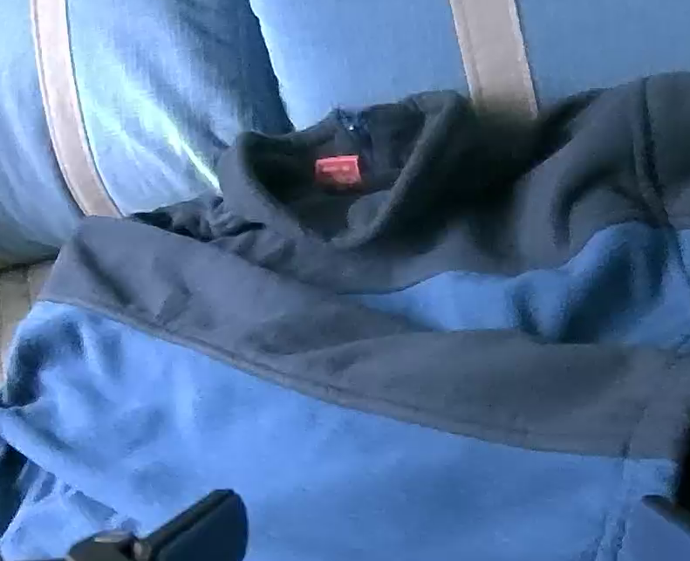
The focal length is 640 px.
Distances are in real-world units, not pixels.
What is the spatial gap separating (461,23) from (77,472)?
1.177ft

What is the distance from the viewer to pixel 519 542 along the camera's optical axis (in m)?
0.193

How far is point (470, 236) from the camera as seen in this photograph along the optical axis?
369 mm

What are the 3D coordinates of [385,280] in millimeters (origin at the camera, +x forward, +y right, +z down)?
(382, 24, 0)

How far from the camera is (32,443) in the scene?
34.3 cm

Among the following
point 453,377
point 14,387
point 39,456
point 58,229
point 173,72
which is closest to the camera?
point 453,377

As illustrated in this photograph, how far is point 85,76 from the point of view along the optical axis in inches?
20.42

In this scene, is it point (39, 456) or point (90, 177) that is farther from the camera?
point (90, 177)

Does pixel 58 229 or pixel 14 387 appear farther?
pixel 58 229

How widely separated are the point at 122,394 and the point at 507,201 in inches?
10.15

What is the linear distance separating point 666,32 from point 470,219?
17.6cm

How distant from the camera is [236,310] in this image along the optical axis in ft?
1.224

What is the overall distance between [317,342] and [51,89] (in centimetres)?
38.7

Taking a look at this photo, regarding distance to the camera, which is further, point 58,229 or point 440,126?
point 58,229

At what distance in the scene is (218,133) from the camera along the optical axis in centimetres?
50.5

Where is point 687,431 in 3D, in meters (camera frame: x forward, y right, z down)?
(0.188, 0.112, 0.049)

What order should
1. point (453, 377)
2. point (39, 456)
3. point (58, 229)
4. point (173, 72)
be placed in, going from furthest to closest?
1. point (58, 229)
2. point (173, 72)
3. point (39, 456)
4. point (453, 377)

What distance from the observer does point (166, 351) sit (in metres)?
0.367

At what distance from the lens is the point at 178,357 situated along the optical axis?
1.178 feet

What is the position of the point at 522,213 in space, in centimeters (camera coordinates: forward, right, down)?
(36.4, 10.2, -4.0)

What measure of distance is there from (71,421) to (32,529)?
0.068 m

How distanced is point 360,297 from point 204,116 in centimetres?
22.3

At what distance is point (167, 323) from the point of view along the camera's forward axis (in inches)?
15.16
